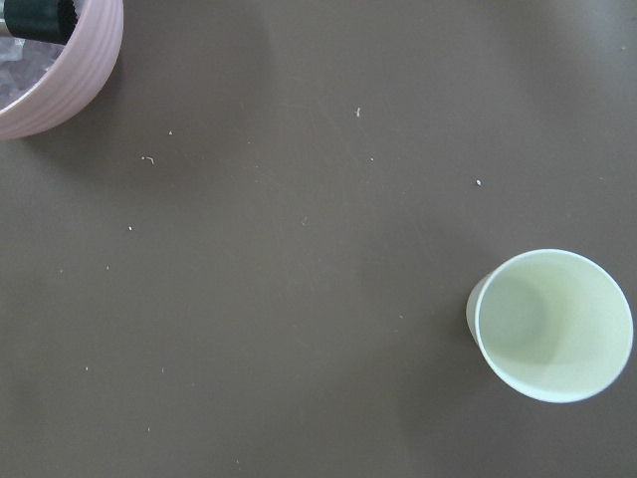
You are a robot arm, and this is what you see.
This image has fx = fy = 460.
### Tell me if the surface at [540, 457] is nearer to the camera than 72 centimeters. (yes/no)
yes

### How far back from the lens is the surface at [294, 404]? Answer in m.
approx. 0.330 meters

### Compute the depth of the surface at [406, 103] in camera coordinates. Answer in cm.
approx. 33.9 centimeters

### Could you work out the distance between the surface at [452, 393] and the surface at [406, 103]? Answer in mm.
approx. 209 millimeters

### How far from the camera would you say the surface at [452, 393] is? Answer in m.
approx. 0.317 meters

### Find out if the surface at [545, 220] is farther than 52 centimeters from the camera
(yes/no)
no

